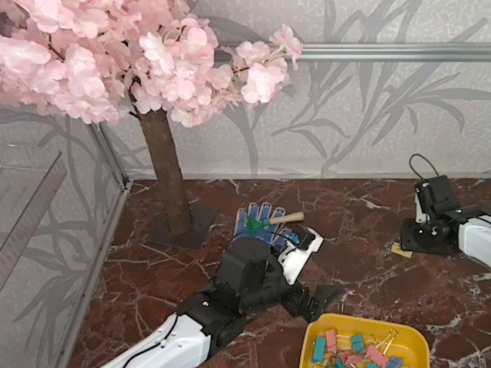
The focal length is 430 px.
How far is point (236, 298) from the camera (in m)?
0.617
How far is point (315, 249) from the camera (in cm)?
70.2
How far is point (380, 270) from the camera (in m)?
1.043
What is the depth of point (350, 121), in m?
1.140
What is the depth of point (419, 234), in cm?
84.8
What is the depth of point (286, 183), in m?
1.225
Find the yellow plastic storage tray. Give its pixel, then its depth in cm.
(410, 343), 90.2 cm
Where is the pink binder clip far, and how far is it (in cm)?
(376, 355), 87.1 cm
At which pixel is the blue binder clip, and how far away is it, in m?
(395, 363), 0.878 m
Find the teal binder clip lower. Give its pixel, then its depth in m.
(320, 348), 0.889 m
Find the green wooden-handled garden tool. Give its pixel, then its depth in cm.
(254, 226), 111.9 cm
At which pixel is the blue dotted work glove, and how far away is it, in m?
(255, 219), 1.137 m
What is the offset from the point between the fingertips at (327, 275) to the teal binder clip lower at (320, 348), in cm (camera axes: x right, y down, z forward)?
-1.0, 16.6, 10.1
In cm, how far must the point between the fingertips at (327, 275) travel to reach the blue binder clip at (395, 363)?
25.5
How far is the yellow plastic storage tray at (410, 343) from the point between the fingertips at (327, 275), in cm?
26.6
